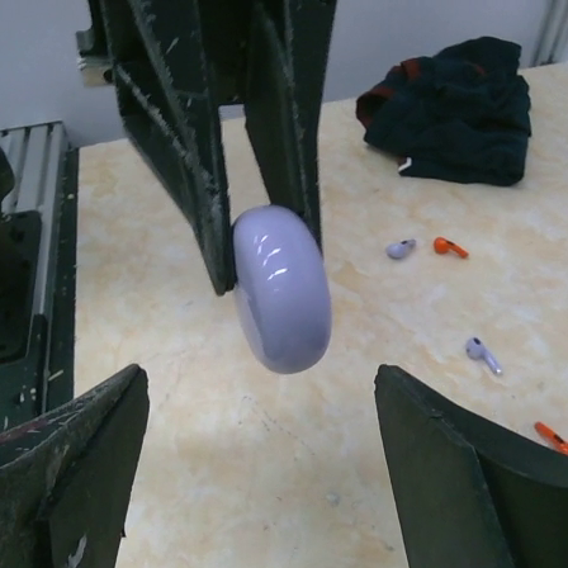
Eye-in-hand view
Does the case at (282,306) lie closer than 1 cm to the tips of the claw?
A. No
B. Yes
A. No

